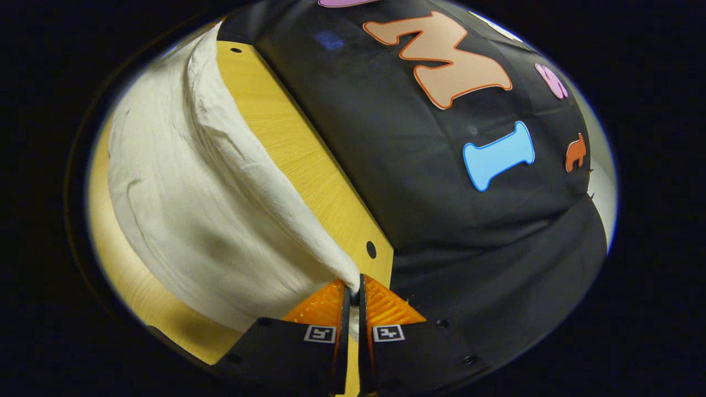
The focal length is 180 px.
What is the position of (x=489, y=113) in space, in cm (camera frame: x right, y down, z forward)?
(42.9, -30.9, 37.1)

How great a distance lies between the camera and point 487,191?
0.512 m

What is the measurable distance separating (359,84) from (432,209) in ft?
1.724

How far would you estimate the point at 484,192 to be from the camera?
51.6cm

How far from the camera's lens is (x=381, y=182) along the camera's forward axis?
58.8 centimetres

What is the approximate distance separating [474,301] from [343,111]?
0.959 m

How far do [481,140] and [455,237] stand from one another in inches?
16.15

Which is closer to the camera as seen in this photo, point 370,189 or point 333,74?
point 333,74

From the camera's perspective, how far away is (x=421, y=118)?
1.433 ft

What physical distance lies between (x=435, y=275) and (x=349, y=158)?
62.7cm

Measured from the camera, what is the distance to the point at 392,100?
42.3 centimetres

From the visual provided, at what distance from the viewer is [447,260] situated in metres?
0.608

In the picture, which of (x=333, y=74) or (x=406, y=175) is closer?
(x=333, y=74)

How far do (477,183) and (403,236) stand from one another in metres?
0.363

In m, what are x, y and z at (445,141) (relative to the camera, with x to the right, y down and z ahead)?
(0.278, -0.197, 0.461)

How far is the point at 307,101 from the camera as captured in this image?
18.63 inches

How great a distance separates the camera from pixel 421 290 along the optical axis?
59.9 cm

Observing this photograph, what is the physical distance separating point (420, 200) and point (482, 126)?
0.368 meters

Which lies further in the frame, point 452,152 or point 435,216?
point 435,216

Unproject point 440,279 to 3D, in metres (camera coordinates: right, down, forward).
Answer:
(0.366, 0.384, 0.608)

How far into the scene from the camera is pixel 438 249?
61.8 centimetres
